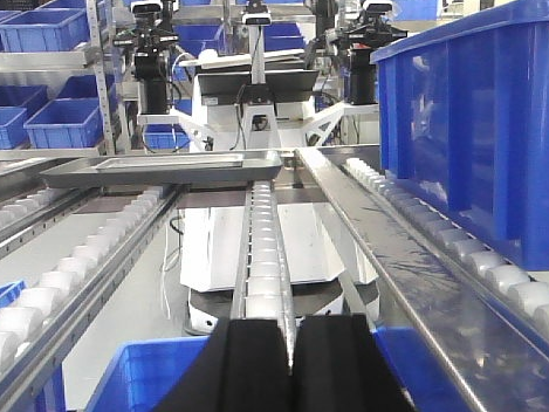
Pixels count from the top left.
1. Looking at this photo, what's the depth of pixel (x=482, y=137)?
Roughly 43.4 cm.
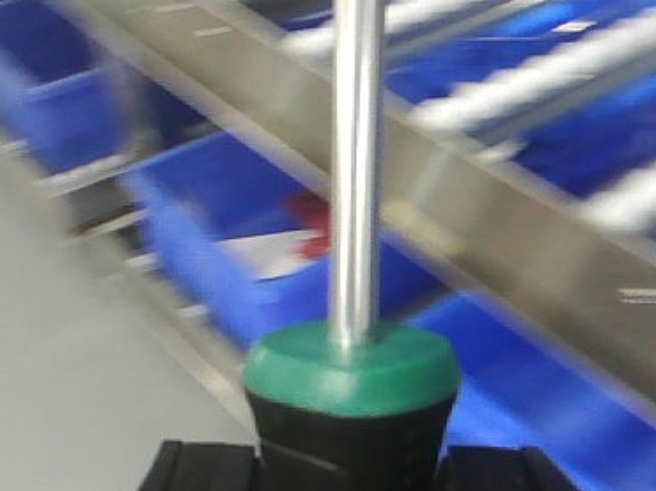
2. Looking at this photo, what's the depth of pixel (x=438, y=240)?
Roughly 56.8 cm.
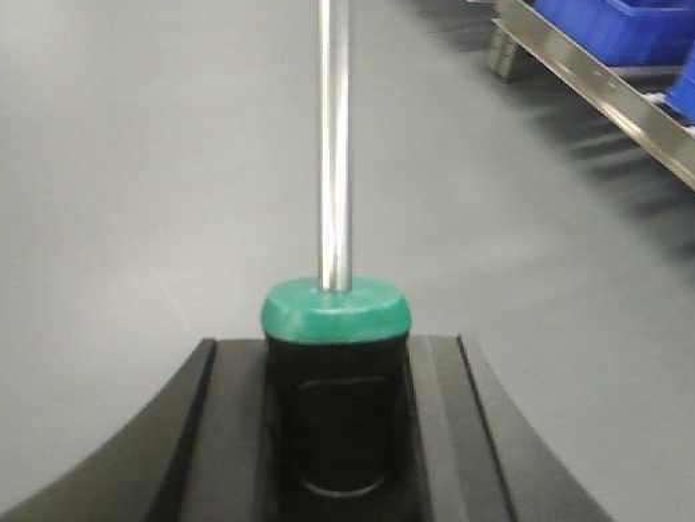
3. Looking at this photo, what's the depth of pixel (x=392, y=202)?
Roughly 174.6 cm.
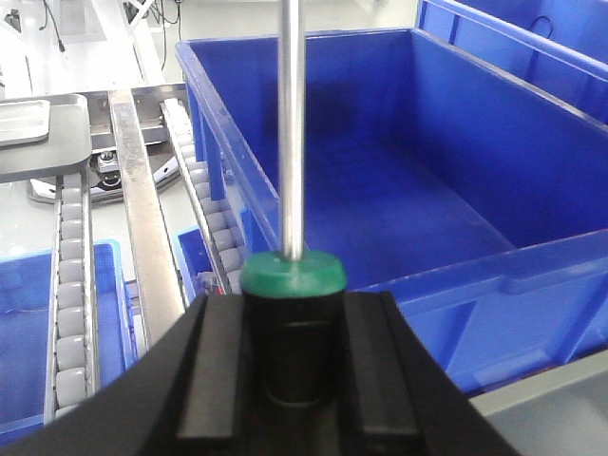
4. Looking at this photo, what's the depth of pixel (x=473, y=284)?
Roughly 26.4 cm.
